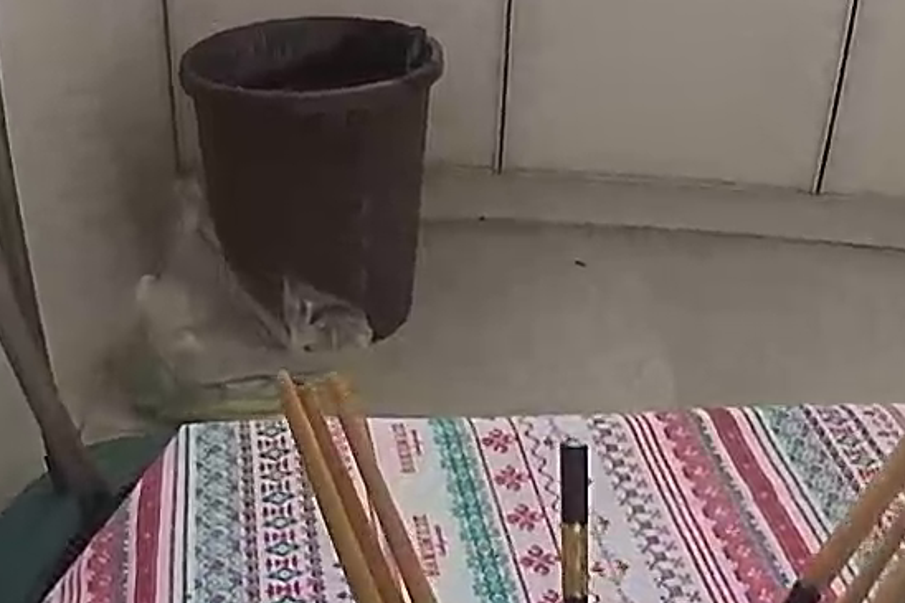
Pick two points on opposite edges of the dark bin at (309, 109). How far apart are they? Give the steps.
Real span ≈ 21.6 cm
Edges: (200, 154), (419, 183)
Apparent span = √((419 - 200)² + (183 - 154)²) = 221 px
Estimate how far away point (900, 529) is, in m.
0.224
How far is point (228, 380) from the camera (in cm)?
97.1
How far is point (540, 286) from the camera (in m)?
1.174
